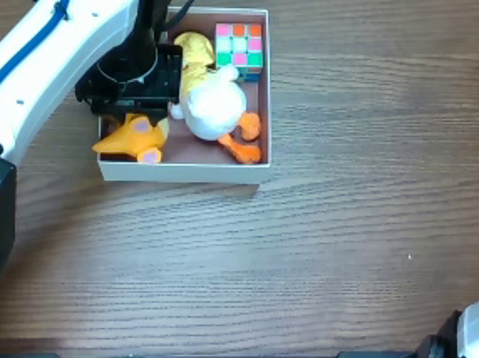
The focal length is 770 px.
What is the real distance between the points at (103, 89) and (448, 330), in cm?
40.5
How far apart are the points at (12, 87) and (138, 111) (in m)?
0.26
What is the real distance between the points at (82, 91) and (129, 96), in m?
0.05
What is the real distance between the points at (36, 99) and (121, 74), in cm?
21.2
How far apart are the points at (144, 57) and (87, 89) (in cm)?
7.6
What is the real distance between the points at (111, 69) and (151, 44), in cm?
4.3
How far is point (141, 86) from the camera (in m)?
0.72
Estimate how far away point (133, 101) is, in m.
0.73
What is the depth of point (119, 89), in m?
0.72
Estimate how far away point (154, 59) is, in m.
0.71
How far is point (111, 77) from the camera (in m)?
0.71
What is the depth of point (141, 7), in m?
0.59
